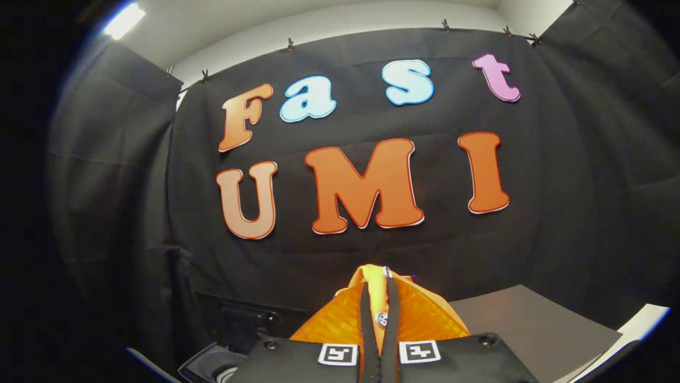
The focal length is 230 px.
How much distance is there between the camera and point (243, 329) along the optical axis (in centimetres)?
46.3

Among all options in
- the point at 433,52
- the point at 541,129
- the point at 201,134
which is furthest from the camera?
the point at 201,134

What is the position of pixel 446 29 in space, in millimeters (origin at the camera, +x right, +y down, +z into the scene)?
(491, -955, 795)

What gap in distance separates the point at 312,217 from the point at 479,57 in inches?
42.16

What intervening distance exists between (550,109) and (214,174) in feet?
5.057

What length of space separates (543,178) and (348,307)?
0.909 m

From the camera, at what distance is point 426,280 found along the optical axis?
67.5 cm

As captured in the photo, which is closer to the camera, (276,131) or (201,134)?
(276,131)

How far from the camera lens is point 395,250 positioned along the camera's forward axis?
714 millimetres

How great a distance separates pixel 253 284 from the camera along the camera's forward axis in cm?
86.2

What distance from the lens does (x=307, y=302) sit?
0.782 meters

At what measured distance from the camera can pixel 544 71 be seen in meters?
0.618

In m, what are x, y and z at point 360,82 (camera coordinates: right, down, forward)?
(0.065, -0.507, 0.842)

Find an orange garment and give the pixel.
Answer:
(414, 316)

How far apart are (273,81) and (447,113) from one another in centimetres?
81.2

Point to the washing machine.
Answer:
(221, 366)

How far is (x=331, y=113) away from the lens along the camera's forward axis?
33.34 inches

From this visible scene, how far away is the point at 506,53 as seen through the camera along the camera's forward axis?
2.284 ft

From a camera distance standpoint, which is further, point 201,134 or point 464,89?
point 201,134
